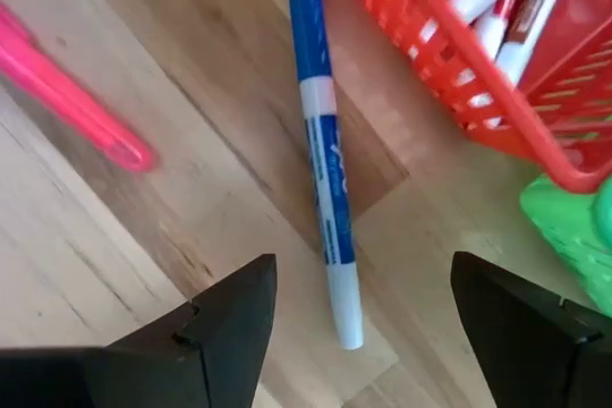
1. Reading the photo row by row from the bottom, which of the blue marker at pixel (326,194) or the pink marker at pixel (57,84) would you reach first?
The blue marker
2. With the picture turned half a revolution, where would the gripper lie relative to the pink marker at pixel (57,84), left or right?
Left
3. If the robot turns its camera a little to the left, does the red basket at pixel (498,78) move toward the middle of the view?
No
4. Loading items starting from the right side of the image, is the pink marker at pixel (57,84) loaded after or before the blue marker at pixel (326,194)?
After
